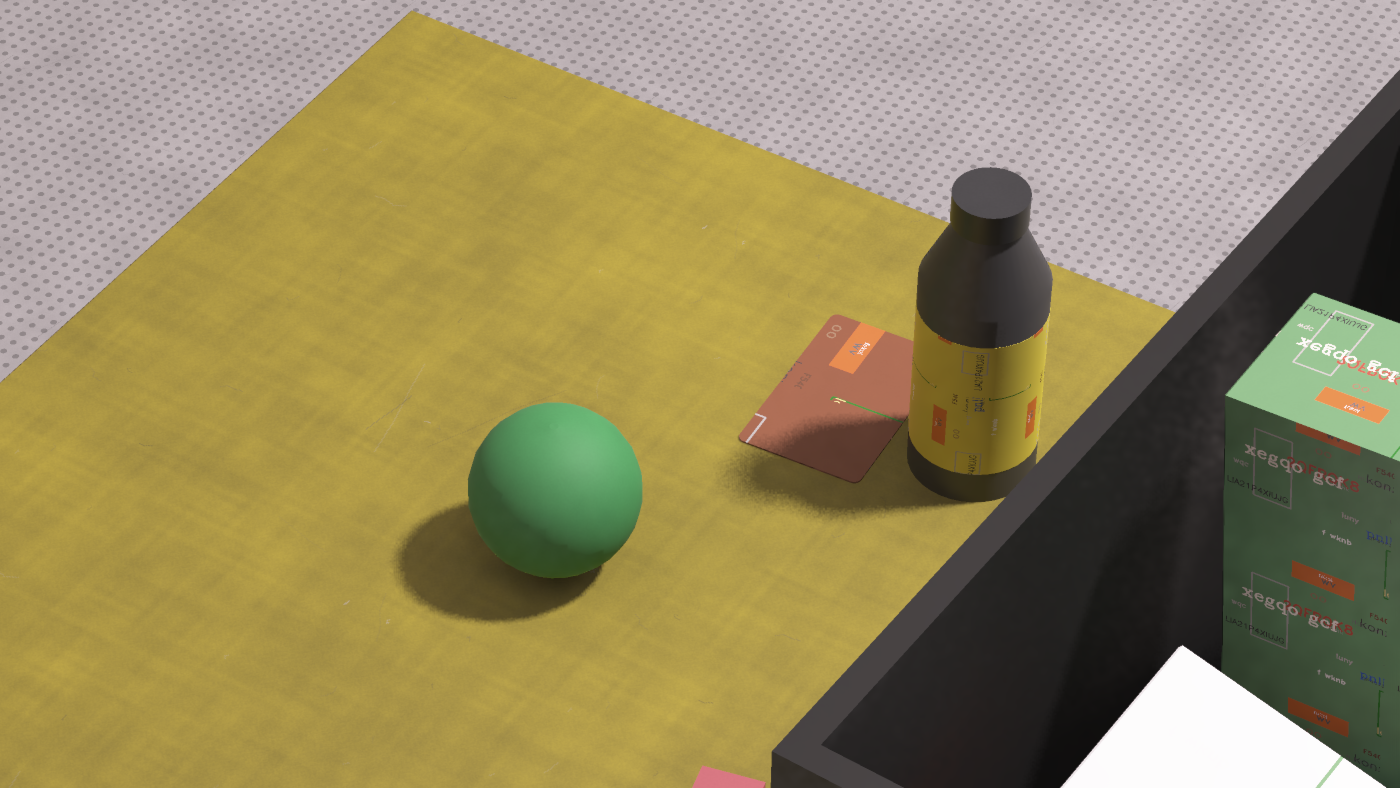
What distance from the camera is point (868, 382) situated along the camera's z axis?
162.3cm

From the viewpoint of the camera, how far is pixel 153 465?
158.5cm

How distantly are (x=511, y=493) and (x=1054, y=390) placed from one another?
0.25 m

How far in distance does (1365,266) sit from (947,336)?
0.17 meters

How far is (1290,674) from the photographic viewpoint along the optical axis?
136.3 centimetres

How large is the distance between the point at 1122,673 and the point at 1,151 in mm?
1721

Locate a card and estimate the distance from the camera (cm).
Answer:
(838, 400), 161.5 cm

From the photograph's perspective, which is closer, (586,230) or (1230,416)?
(1230,416)

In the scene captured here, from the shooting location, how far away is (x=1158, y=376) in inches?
51.38

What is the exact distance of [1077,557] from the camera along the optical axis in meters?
1.31

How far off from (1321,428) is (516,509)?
0.34m

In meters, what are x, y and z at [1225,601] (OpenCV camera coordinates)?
(0.178, 0.070, 1.360)

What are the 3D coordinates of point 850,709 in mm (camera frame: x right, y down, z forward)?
(45, 94, 1194)

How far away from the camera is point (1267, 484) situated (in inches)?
51.67

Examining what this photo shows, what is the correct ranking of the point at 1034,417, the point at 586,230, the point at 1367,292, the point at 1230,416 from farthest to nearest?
the point at 586,230
the point at 1034,417
the point at 1367,292
the point at 1230,416

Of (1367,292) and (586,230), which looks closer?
(1367,292)

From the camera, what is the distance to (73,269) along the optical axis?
2867 millimetres

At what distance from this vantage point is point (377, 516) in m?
1.56
